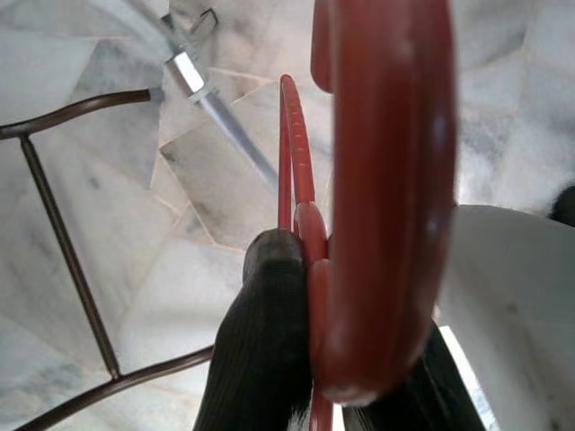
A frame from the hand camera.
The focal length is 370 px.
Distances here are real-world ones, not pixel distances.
**Question:** Give me the direct distance from point (141, 206) to point (237, 217). No need to be exact.
**Answer:** around 0.19 m

**Question:** Point (116, 127) nearer to the lens than point (105, 387)?
**Answer:** no

**Question:** How far would I have to move to get from point (172, 134) to point (116, 127) in a straight line? No need to be exact.
**Answer:** around 0.11 m

**Question:** Estimate the distance between the camera and point (201, 268). No need to be exact.
**Answer:** around 0.67 m

**Question:** Estimate the distance between the camera and point (237, 217). No need to be exact.
**Answer:** around 0.66 m

**Question:** Compared with point (141, 206), is point (306, 270) farther from the camera?
**Answer:** no

